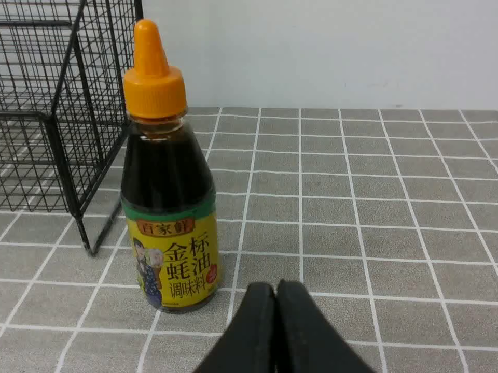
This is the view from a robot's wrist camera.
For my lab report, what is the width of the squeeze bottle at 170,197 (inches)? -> Something like 1.9 inches.
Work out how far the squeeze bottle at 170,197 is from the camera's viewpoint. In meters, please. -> 0.263 meters.
